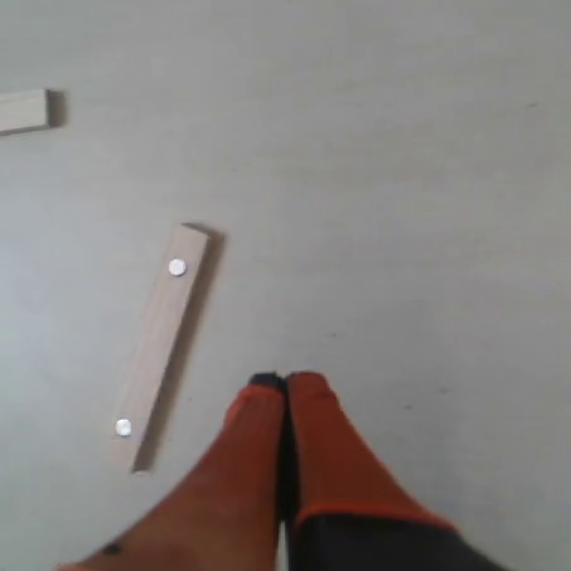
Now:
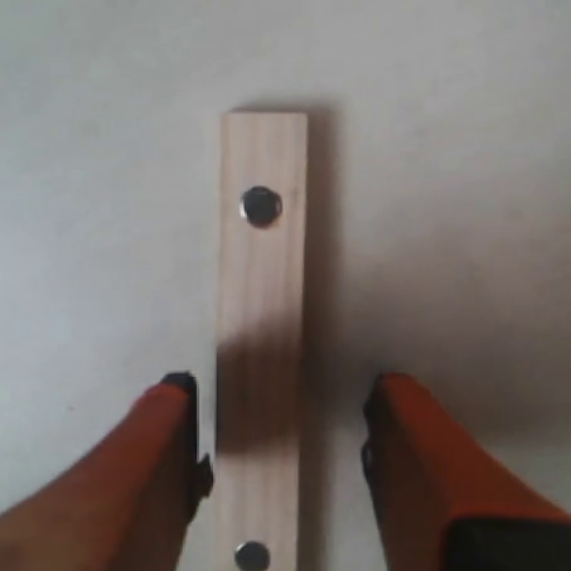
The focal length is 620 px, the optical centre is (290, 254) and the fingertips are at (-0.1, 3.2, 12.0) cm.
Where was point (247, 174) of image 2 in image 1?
[177, 253]
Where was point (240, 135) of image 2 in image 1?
[179, 235]
